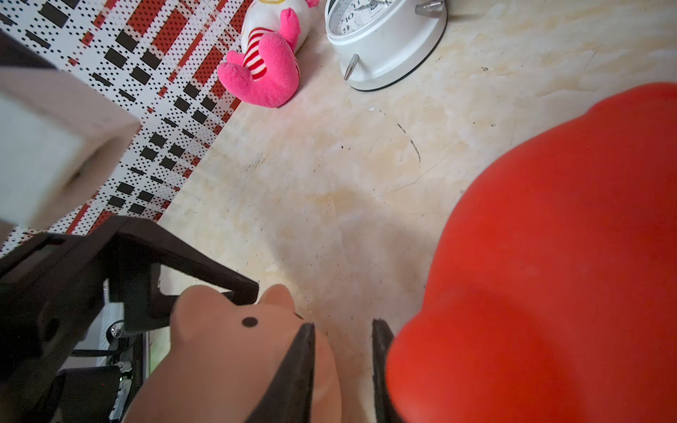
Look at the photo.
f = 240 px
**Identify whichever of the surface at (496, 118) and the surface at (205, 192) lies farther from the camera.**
The surface at (205, 192) sits farther back.

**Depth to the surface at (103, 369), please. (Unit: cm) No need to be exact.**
I'd estimate 29 centimeters.

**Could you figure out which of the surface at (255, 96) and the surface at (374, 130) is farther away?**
The surface at (255, 96), by depth.

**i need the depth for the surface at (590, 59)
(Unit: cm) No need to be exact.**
15 centimeters, roughly.

